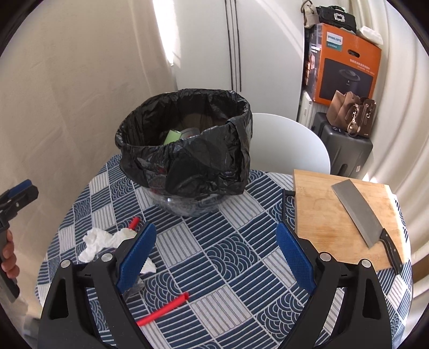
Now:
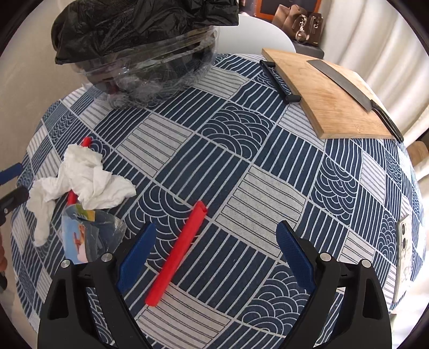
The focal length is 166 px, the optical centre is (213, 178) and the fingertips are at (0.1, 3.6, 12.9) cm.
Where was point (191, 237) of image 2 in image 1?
[174, 306]
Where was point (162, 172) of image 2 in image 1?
[174, 267]
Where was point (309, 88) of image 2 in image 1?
[311, 227]
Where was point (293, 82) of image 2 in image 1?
[299, 220]
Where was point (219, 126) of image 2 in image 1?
[219, 251]
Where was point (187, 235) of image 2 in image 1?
[173, 304]
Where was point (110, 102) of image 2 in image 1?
[158, 200]
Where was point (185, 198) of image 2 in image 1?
[180, 287]
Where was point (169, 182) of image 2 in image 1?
[176, 274]
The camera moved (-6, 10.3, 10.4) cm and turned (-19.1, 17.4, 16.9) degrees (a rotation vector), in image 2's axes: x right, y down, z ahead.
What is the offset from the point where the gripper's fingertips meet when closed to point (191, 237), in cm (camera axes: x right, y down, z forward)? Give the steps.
Same point in image 1: (174, 306)
Lens distortion: too large to triangulate
Estimated depth ≈ 14.0 cm
Right of the camera ≈ -2.0 cm
Down from the camera ≈ 5.3 cm
From the fingertips = (right, down, depth) − fingertips = (-2.0, 5.3, 14.0) − (0.1, 3.6, 12.9) = (-2.1, 1.7, 1.1) cm
Between the fingers? no
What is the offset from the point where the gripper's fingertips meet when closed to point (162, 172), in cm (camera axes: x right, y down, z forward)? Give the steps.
Same point in image 1: (174, 267)
Lens distortion: too large to triangulate
Estimated depth ≈ 17.1 cm
Right of the camera ≈ -5.5 cm
Down from the camera ≈ -0.6 cm
From the fingertips = (right, down, depth) − fingertips = (-5.5, -0.6, 17.1) − (0.1, 3.6, 12.9) = (-5.6, -4.2, 4.2) cm
Between the fingers? no
